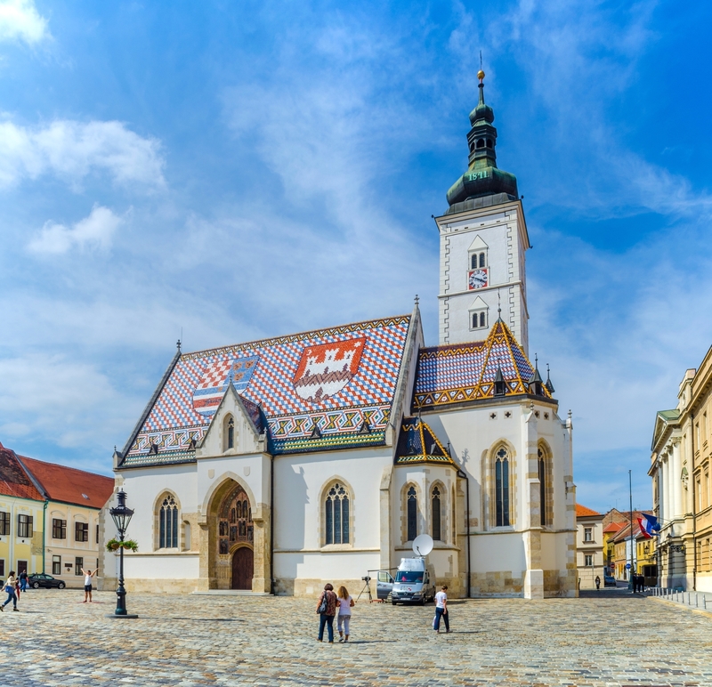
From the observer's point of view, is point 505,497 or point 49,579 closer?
point 505,497

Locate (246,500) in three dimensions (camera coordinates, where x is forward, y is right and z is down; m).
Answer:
(40.41, -5.72, 8.24)

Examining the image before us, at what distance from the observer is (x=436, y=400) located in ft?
132

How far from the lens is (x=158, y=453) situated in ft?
143

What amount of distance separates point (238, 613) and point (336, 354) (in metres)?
19.7

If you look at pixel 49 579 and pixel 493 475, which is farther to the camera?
pixel 49 579

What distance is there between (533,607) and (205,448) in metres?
19.4

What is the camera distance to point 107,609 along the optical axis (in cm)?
2806

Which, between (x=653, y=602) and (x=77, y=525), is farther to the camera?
(x=77, y=525)

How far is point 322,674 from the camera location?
1262 cm

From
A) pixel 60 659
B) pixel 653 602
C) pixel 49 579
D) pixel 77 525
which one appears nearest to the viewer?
pixel 60 659

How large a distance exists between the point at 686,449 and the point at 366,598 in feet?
70.0

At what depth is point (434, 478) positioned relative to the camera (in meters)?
36.2

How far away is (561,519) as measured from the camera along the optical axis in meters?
37.5

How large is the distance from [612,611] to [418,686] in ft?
59.2

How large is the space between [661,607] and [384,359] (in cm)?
1836

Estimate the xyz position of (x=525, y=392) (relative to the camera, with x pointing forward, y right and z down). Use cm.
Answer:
(3778, 832, 242)

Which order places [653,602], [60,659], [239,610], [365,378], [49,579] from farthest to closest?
[49,579]
[365,378]
[653,602]
[239,610]
[60,659]

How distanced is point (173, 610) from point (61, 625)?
7.12m

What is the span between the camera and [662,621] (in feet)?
74.3

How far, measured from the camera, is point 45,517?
55.5 m

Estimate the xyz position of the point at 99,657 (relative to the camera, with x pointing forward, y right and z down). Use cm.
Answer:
(1449, -483, 590)

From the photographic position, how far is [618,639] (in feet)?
57.9
